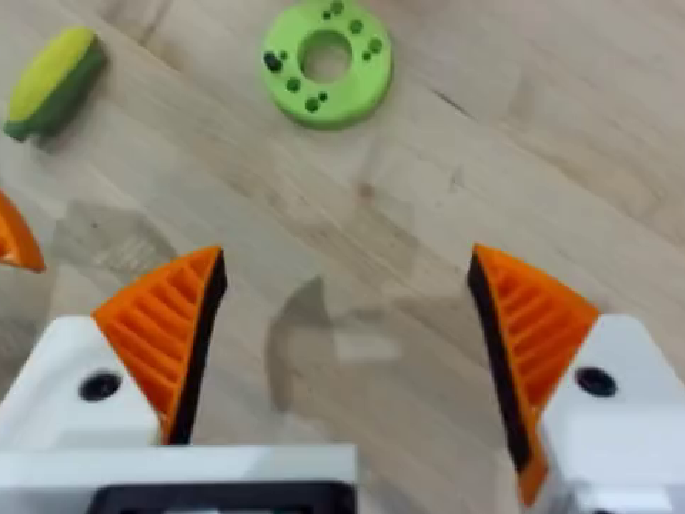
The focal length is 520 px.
The camera sees the point at (191, 36) at a depth of 38 cm.
The segment joining the point at (133, 249) and the point at (650, 380) has a length of 33 cm.
In the real scene, the point at (622, 207) and the point at (414, 313) are separated by 15 cm, point to point.
The point at (401, 440) and the point at (191, 36) are 32 cm apart.
The depth at the point at (401, 440) is 34 cm.
Along the camera's viewing axis, the point at (414, 313) is 35 cm out.
The estimated depth of the point at (133, 249) from the camera is 37 cm.
In camera coordinates, the point at (650, 380) has a depth of 12 cm.
